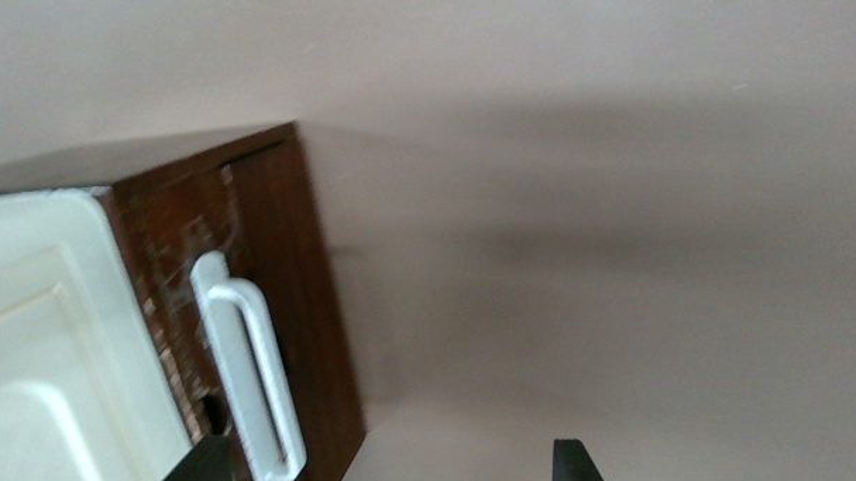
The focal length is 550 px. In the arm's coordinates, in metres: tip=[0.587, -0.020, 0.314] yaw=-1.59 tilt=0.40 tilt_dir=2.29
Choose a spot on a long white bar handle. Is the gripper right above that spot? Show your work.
Long white bar handle: pixel (248, 380)
Spot straight below the gripper: (529, 151)
Gap right in the image: about -0.169 m
Gap up in the image: about -0.136 m
Image right, in the arm's axes = (cos(yaw), sin(yaw)) = (cos(-1.59), sin(-1.59)) = (-0.019, -1.000)
Image up, in the arm's axes = (-sin(yaw), cos(yaw)) = (1.000, -0.019)
Move = gap right * image right + gap up * image up = -0.169 * (-0.019, -1.000) + (-0.136) * (1.000, -0.019) = (-0.133, 0.172) m
New position = tip + move = (0.587, -0.020) + (-0.133, 0.172) = (0.454, 0.152) m
Length of the move = sqrt((-0.133)^2 + 0.172^2) = 0.217 m
Lined up (within 0.02 m)? 0.217 >= 0.02, so no
